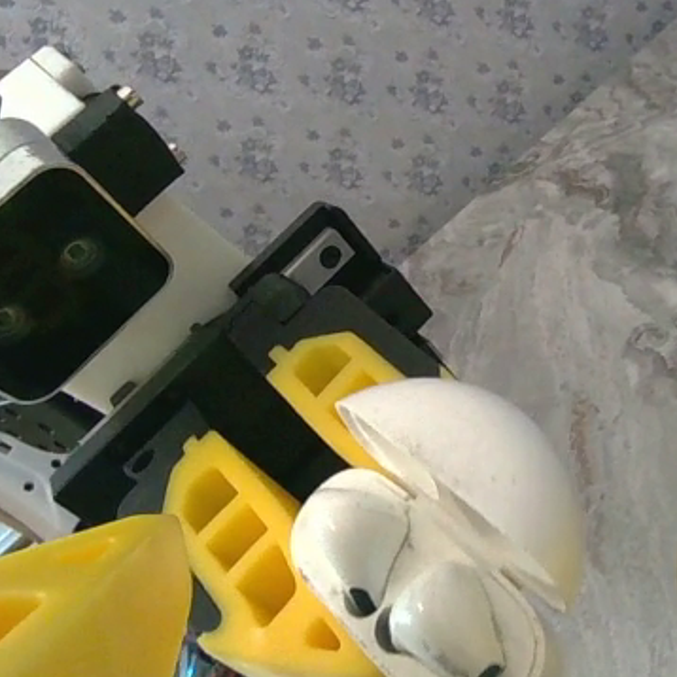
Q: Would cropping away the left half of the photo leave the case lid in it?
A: Yes
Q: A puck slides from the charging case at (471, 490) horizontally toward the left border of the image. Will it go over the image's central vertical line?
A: Yes
